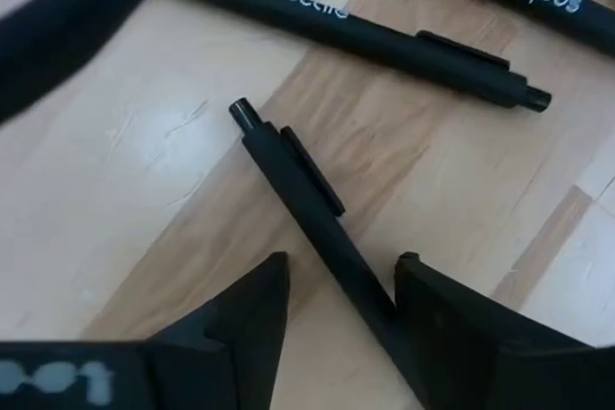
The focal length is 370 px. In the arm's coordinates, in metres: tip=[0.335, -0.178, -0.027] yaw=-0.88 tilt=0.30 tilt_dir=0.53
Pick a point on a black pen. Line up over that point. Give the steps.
Black pen: at (303, 197)
Spot straight below the gripper: (341, 272)
Gap right in the picture ~ -0.012 m
Gap up in the picture ~ 0.023 m
Picture right, in the arm's axes = (cos(yaw), sin(yaw)) = (cos(-0.88), sin(-0.88)) = (0.637, -0.771)
Picture up, in the arm's axes = (-sin(yaw), cos(yaw)) = (0.771, 0.637)
Move = gap right * picture right + gap up * picture up = -0.012 * (0.637, -0.771) + 0.023 * (0.771, 0.637) = (0.010, 0.024) m
Target = tip + move = (0.335, -0.178) + (0.010, 0.024) = (0.345, -0.154) m
Length of the move = sqrt(0.010**2 + 0.024**2) = 0.026 m
Lined up already (within 0.02 m)? 0.026 >= 0.02, so no
